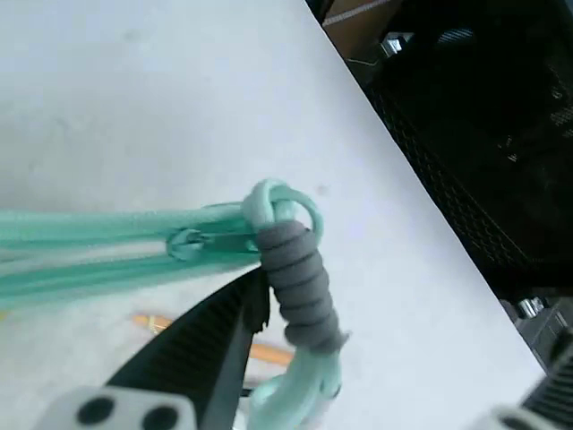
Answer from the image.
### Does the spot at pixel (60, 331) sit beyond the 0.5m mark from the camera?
no

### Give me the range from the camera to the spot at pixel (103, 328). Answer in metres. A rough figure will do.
Somewhere near 0.28m.

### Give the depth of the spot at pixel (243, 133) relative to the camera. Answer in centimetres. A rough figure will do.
Close to 38cm.

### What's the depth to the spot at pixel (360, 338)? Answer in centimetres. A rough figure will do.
36cm.

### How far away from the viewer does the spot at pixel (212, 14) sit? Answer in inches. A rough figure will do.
About 16in.

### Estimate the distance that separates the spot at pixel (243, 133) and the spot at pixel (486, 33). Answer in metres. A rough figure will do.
My estimate is 0.30m.

